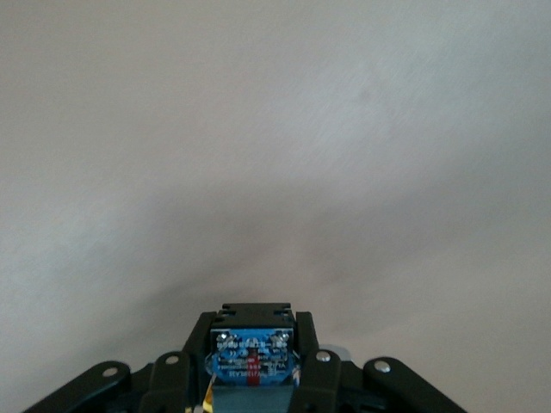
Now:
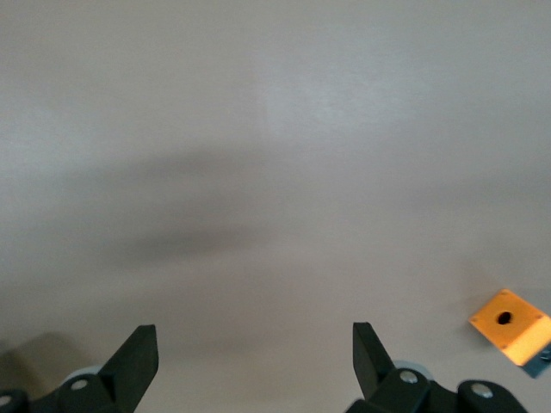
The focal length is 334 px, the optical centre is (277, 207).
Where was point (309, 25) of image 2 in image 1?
out of view
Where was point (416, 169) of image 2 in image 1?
out of view
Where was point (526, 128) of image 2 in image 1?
out of view
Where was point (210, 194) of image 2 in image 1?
[301, 238]
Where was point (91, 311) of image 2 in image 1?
out of view
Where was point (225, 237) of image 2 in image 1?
[349, 308]
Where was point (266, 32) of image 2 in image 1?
out of view
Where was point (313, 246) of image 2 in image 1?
[519, 276]
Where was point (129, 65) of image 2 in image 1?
[96, 56]
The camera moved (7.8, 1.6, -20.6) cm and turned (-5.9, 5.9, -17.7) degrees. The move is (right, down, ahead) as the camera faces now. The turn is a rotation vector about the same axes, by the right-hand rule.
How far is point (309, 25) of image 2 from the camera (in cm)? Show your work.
Match in image 1: out of view, so can't triangulate
Depth: about 39.6 cm
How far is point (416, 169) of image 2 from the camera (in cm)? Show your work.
Match in image 1: out of view, so can't triangulate
Depth: about 44.2 cm
